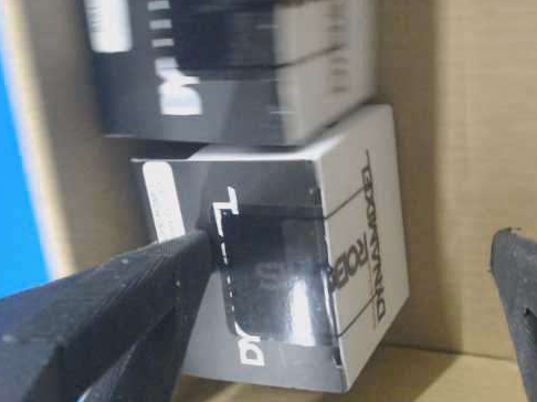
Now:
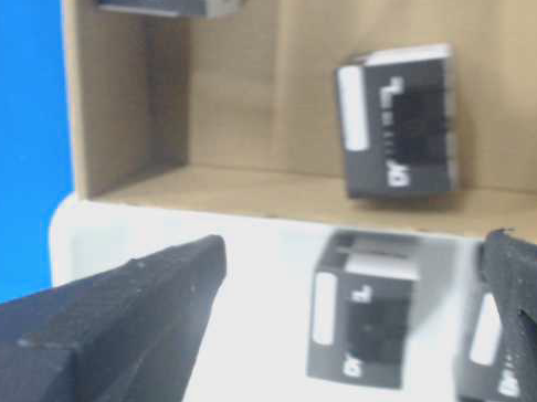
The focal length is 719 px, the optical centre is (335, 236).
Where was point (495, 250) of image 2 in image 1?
moved
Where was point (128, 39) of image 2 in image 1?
hidden
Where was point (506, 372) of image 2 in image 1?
out of view
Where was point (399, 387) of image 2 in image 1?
out of view
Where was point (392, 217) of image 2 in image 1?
out of view
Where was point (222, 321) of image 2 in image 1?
out of view
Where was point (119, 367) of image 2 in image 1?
on the gripper
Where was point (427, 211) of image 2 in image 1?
out of view
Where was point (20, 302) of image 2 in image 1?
on the gripper
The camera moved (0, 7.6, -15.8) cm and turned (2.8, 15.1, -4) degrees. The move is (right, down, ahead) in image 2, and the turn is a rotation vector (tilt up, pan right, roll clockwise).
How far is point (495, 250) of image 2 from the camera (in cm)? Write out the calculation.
Same point in image 1: it moved, so can't triangulate
Estimated depth ~ 16.0 cm
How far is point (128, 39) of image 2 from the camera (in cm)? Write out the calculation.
Same point in image 1: hidden, so can't triangulate
Estimated depth ~ 33.4 cm
